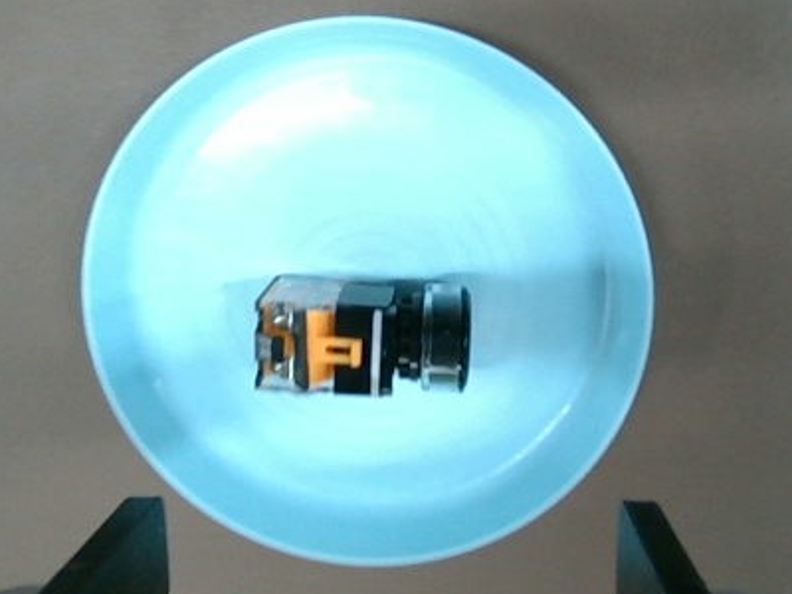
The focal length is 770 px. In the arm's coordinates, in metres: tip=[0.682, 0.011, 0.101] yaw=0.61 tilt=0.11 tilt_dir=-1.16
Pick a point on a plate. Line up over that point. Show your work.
Plate: pixel (197, 165)
Spot straight below the gripper: (416, 372)
Gap right in the image ≈ -0.070 m
Gap up in the image ≈ 0.073 m
Image right, in the arm's axes = (cos(yaw), sin(yaw)) = (cos(0.61), sin(0.61)) = (0.820, 0.573)
Image up, in the arm's axes = (-sin(yaw), cos(yaw)) = (-0.573, 0.820)
Move = gap right × image right + gap up × image up = -0.070 × (0.820, 0.573) + 0.073 × (-0.573, 0.820) = (-0.099, 0.020) m
Goal = tip + move = (0.682, 0.011) + (-0.099, 0.020) = (0.583, 0.031) m
Length of the move = √((-0.099)² + 0.020²) = 0.101 m
Already lined up (within 0.02 m)? 0.101 ≥ 0.02, so no
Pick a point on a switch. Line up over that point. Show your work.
Switch: pixel (365, 339)
Spot straight below the gripper: (416, 372)
Gap right in the image ≈ -0.014 m
Gap up in the image ≈ 0.022 m
Image right, in the arm's axes = (cos(yaw), sin(yaw)) = (cos(0.61), sin(0.61)) = (0.820, 0.573)
Image up, in the arm's axes = (-sin(yaw), cos(yaw)) = (-0.573, 0.820)
Move = gap right × image right + gap up × image up = -0.014 × (0.820, 0.573) + 0.022 × (-0.573, 0.820) = (-0.024, 0.010) m
Goal = tip + move = (0.682, 0.011) + (-0.024, 0.010) = (0.658, 0.021) m
Length of the move = √((-0.024)² + 0.010²) = 0.026 m
Already lined up (within 0.02 m)? 0.026 ≥ 0.02, so no
